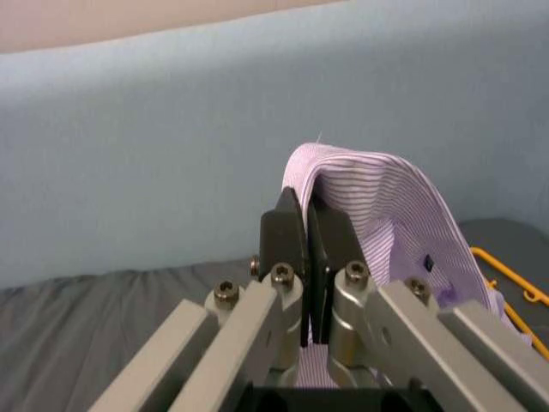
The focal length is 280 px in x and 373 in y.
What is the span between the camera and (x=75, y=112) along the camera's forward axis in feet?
1.665

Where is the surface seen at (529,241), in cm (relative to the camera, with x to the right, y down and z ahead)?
(57.2, 5.5, 61.5)

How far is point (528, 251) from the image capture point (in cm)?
59.9

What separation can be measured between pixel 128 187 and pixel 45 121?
0.162 metres

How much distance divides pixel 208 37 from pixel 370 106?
1.027ft

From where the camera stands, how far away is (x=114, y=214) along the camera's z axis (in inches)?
24.13

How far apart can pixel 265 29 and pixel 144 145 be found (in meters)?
0.287

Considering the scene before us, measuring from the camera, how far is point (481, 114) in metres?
0.555

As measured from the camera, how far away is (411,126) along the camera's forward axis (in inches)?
22.11

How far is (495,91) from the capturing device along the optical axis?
0.534m

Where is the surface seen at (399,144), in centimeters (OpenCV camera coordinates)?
(26.5, -9.9, 57.9)

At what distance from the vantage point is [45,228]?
24.31 inches

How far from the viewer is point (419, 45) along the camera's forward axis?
495mm

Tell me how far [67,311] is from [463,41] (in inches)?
35.19

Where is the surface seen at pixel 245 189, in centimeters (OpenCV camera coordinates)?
(-5.7, -3.1, 60.5)

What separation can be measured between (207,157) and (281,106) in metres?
0.169

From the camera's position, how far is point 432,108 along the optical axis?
54.5 centimetres

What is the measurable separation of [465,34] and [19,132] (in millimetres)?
824

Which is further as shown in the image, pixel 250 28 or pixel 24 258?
pixel 24 258
